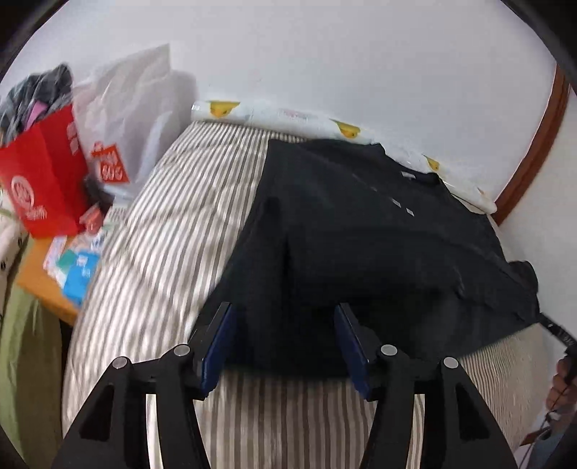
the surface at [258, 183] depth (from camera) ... 26.5 centimeters
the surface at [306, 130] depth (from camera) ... 36.6 centimeters
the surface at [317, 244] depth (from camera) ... 18.9 centimeters
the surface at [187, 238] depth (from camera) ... 19.2 centimeters
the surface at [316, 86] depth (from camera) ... 33.6 centimeters
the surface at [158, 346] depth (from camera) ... 12.9 centimeters
